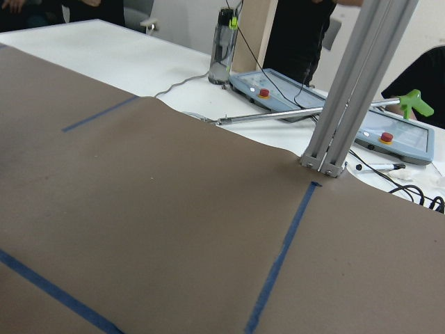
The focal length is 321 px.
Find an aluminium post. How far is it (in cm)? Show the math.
Pixel: (355, 90)
Opposite edges: (337, 72), (376, 90)
Span in pixels = sqrt((376 - 337)^2 + (90 - 72)^2) = 43 px
Real span ≈ 5.8 cm
Depth = focal length * real span / span in pixels = 321 * 5.8 / 43 = 43.3 cm
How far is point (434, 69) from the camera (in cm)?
130.9
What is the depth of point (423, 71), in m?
1.337
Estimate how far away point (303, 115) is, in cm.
89.3
